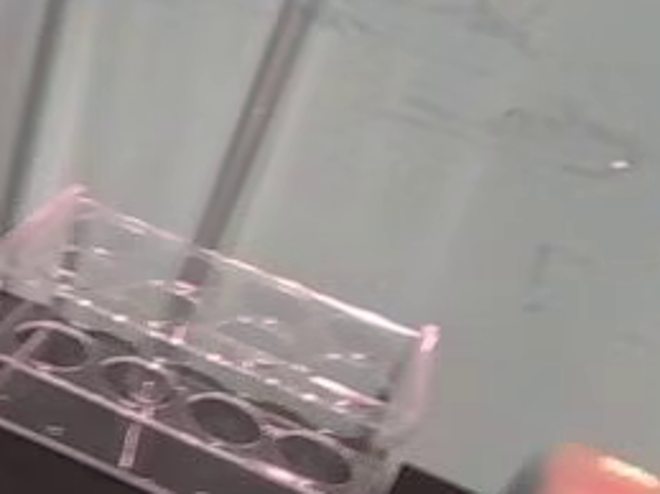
Work out how far the point at (67, 317) is from the camera's viewpoint. Measure in m.
=> 0.413 m.
What distance separates the point at (85, 220) from the camera (m)?
=> 0.418 m.
Please verify whether the lens is less than 0.6 m from the point at (123, 261).
=> Yes.
How far off is the point at (350, 255) from the point at (67, 317) (m)?
=> 0.120 m.
Taking depth into account, what's the distance between the point at (123, 261) and the point at (85, 220) (m)?
=> 0.024 m.
Range to the point at (296, 31) (m)?
=> 0.384 m.
How far would I have to move to get from the point at (296, 31) to the point at (439, 367) in a straight line (m)?
=> 0.147 m.
